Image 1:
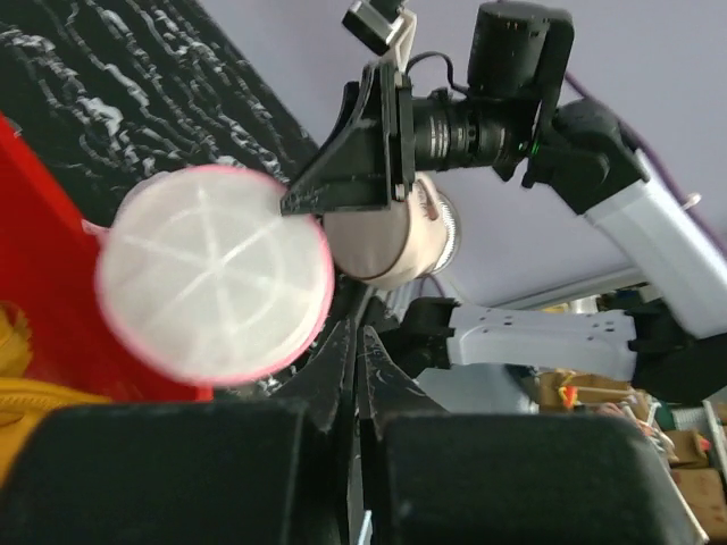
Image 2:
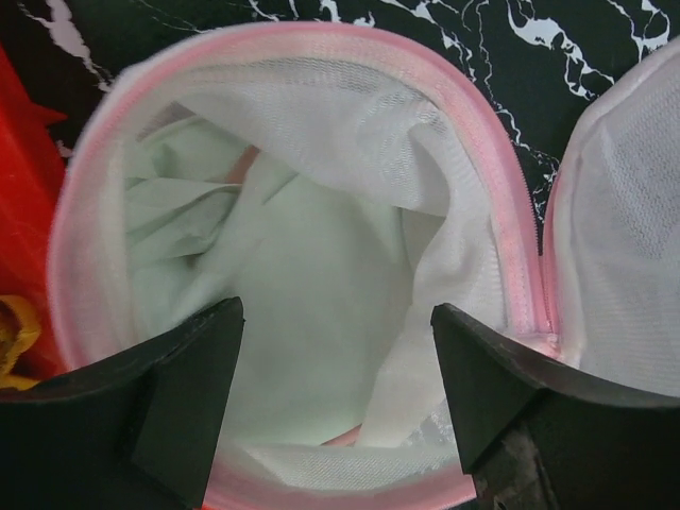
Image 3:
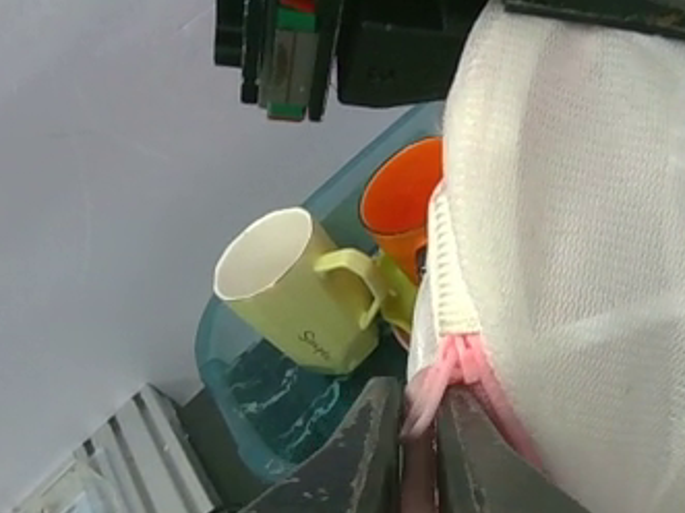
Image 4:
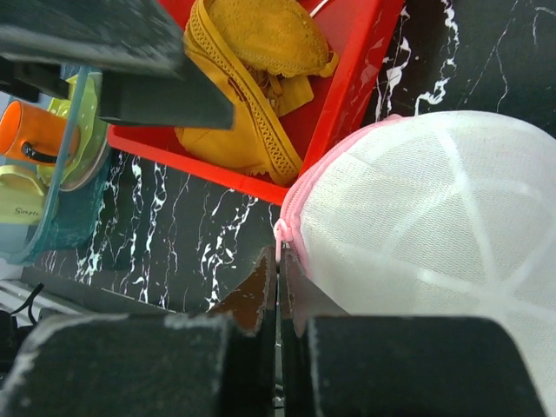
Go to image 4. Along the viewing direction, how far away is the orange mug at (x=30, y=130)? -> 48.7 centimetres
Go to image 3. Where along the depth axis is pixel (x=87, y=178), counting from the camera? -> 65.4 centimetres
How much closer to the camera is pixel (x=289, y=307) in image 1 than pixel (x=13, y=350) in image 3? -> 36.6 centimetres
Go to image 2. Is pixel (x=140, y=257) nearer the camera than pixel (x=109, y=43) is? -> Yes
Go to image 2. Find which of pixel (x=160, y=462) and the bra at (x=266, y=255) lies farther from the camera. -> The bra at (x=266, y=255)
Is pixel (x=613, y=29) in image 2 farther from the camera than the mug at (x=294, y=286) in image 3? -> No
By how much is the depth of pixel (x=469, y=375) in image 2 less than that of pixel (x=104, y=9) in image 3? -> 50.1 centimetres
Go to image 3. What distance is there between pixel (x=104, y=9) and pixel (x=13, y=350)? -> 28.2 centimetres
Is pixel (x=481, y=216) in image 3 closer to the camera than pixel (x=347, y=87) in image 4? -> Yes
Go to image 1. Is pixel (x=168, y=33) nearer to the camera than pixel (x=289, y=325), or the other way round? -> Pixel (x=289, y=325)
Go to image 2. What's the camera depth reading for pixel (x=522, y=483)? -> 7.9 centimetres
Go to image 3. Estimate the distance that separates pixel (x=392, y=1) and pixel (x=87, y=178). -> 54.8 centimetres
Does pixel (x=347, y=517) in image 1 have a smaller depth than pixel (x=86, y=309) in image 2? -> Yes
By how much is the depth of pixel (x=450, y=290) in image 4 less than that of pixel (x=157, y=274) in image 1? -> 15.4 centimetres
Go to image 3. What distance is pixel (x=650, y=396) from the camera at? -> 13.2 centimetres
